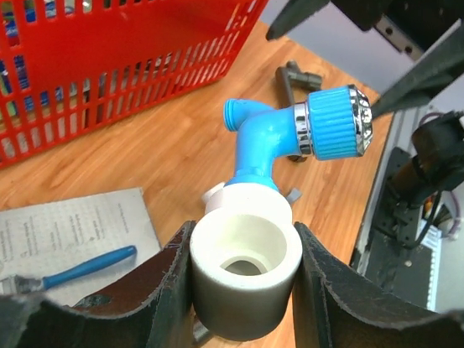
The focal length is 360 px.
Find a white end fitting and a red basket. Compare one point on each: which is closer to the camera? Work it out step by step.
White end fitting: at (244, 246), depth ≈ 12.2 cm
Red basket: at (32, 59), depth ≈ 29.8 cm
Compare the depths: 12.2 < 29.8
Answer: white end fitting
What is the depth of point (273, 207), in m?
0.137
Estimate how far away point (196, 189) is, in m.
0.469
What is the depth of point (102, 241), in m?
0.358
